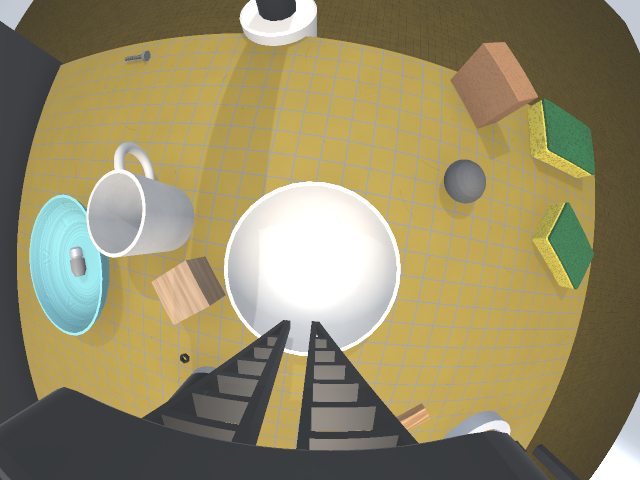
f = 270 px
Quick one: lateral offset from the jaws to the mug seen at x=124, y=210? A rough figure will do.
18cm to the left to line up with the mug seen at x=124, y=210.
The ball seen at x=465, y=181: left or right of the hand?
Pretty sure it's right.
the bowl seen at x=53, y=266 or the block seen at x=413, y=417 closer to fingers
The nearer one: the block.
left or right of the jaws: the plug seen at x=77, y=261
Left for the plug seen at x=77, y=261.
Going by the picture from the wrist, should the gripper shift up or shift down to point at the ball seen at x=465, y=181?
In the picture, up.
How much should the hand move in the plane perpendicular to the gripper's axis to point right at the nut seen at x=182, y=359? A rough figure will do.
Shift 14cm to the left and 8cm down.
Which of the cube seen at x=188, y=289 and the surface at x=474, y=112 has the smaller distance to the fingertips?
That's the cube seen at x=188, y=289.
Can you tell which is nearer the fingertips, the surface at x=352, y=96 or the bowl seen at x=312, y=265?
The bowl seen at x=312, y=265 is the nearer one.
